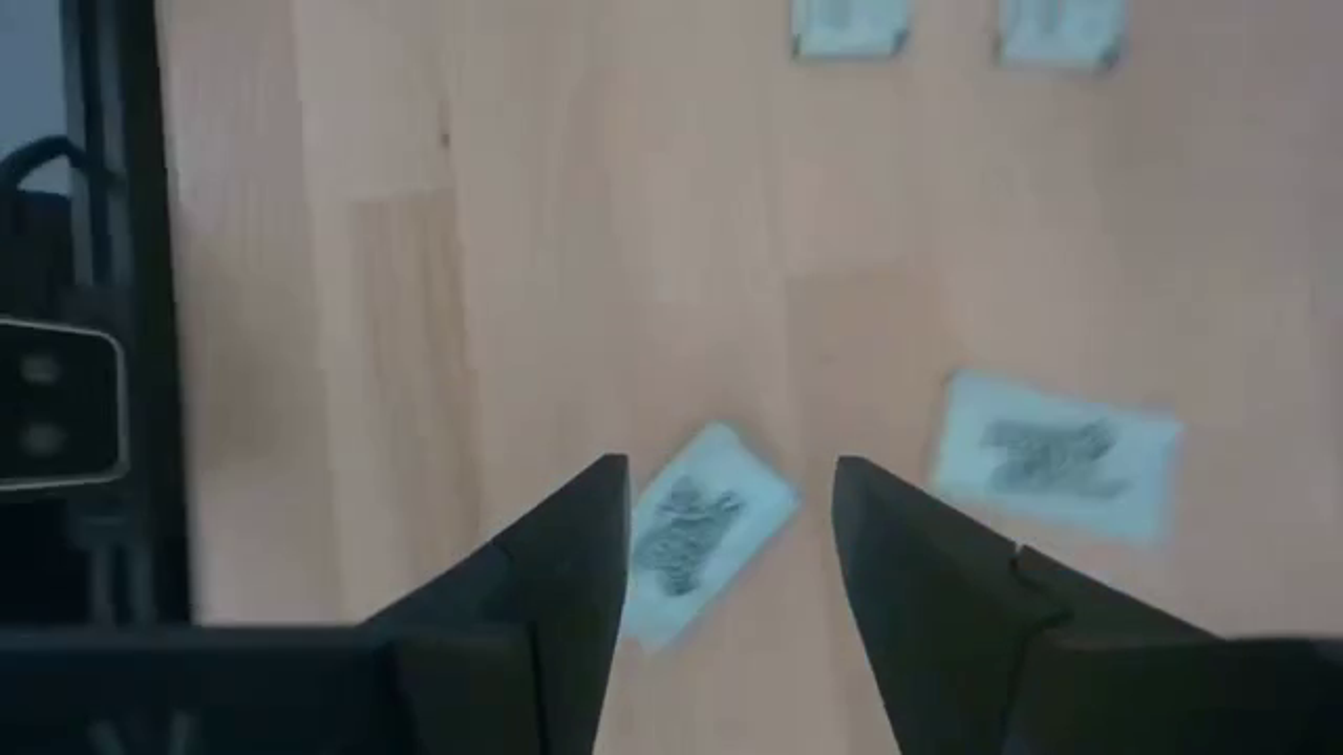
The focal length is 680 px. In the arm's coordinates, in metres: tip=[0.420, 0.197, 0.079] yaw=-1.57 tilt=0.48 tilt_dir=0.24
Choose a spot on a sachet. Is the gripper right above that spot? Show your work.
Sachet: pixel (704, 523)
Going straight down, the gripper lands at: (741, 472)
Gap right in the picture ≈ -0.011 m
Gap up in the picture ≈ -0.015 m
Picture right, in the arm's axes = (cos(yaw), sin(yaw)) = (cos(-1.57), sin(-1.57)) = (0.001, -1.000)
Picture up, in the arm's axes = (-sin(yaw), cos(yaw)) = (1.000, 0.001)
Move = gap right · picture right + gap up · picture up = -0.011 · (0.001, -1.000) + (-0.015) · (1.000, 0.001) = (-0.015, 0.011) m
Target = tip + move = (0.420, 0.197) + (-0.015, 0.011) = (0.405, 0.208) m
Distance to move = √((-0.015)² + 0.011²) = 0.019 m
Lined up (within 0.02 m)? 0.019 < 0.02, so yes
